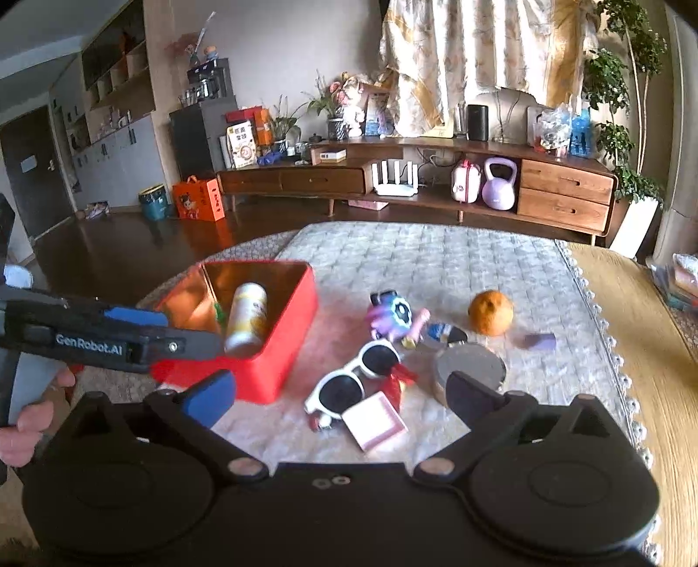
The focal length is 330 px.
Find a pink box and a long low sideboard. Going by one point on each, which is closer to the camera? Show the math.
Pink box: pixel (374, 419), depth: about 27.0 cm
Long low sideboard: pixel (436, 183), depth: about 182.2 cm
Compare the depths: 27.0 < 182.2
Closer to the camera: pink box
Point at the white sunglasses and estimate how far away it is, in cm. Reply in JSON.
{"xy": [353, 379], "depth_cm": 30.1}
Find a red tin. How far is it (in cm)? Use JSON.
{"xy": [287, 322], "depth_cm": 33.4}
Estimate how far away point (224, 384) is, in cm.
11.3
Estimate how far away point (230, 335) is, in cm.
32.6
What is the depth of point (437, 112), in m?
1.506
